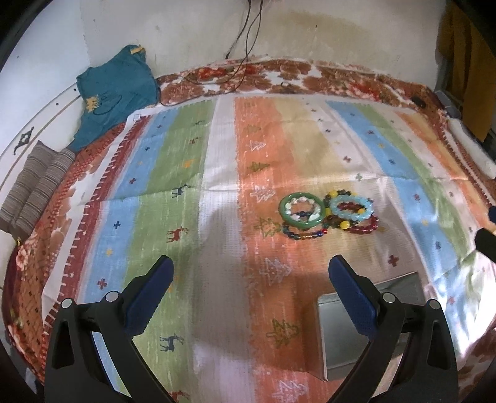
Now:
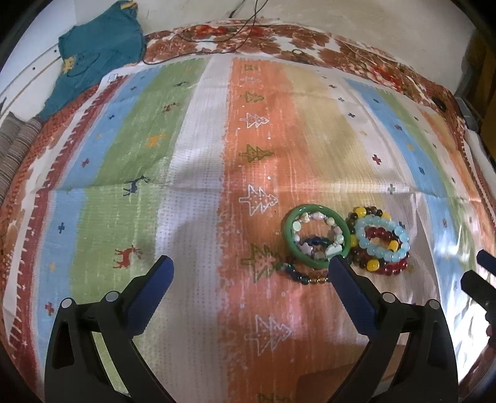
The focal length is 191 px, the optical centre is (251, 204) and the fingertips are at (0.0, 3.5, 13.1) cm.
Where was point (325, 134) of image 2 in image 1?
[306, 147]
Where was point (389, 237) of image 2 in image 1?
[358, 208]
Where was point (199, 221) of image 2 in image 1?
[225, 208]
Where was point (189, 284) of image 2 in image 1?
[222, 242]
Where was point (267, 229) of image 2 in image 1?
[270, 209]
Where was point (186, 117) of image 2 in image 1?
[208, 147]
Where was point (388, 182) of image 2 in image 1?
[355, 173]
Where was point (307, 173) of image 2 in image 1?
[293, 174]
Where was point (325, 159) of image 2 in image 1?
[306, 164]
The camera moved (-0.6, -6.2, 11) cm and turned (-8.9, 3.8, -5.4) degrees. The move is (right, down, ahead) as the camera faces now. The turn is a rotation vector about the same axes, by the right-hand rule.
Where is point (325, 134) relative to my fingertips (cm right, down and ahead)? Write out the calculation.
In image 1: (306, 147)
Lens distortion: too large to triangulate
Estimated depth ≈ 26.3 cm
Right of the camera ≈ 11.4 cm
Down from the camera ≈ -10.8 cm
Offset = (right, down, depth) - fingertips = (11.4, -10.8, 26.3) - (0.0, 3.5, 13.1) = (11.4, -14.3, 13.2) cm
Is that point where the fingertips would close? no
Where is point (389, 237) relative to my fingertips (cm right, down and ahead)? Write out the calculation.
In image 1: (358, 208)
Lens distortion: too large to triangulate
Estimated depth ≈ 18.1 cm
Right of the camera ≈ 16.5 cm
Down from the camera ≈ 4.0 cm
Offset = (right, down, depth) - fingertips = (16.5, 4.0, 18.1) - (0.0, 3.5, 13.1) = (16.5, 0.5, 5.0) cm
Is that point where the fingertips would close? no
